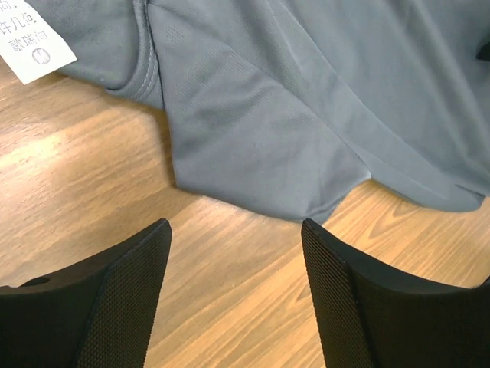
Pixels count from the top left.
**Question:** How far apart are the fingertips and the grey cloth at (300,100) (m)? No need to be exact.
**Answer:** The fingertips are 0.11 m from the grey cloth at (300,100).

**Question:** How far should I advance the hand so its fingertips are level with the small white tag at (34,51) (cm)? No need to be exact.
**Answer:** Estimated 5 cm.

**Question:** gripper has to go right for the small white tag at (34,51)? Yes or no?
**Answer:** No.

